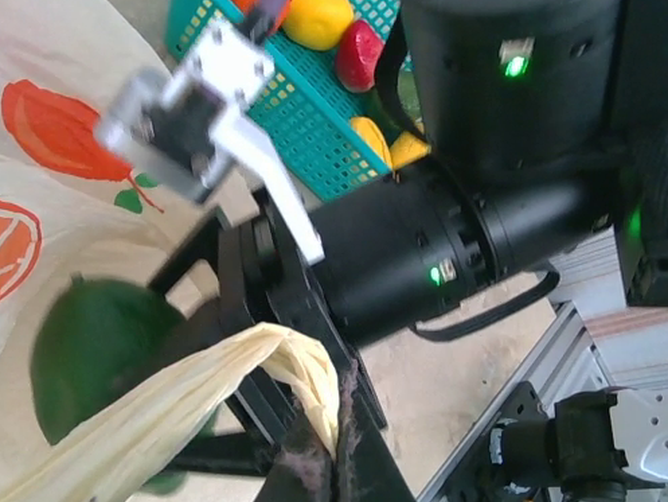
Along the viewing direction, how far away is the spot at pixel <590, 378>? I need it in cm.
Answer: 73.8
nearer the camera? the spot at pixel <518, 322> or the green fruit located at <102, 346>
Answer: green fruit located at <102, 346>
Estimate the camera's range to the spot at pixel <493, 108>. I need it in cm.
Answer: 14.0
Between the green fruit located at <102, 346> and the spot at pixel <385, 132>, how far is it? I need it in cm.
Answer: 45.1
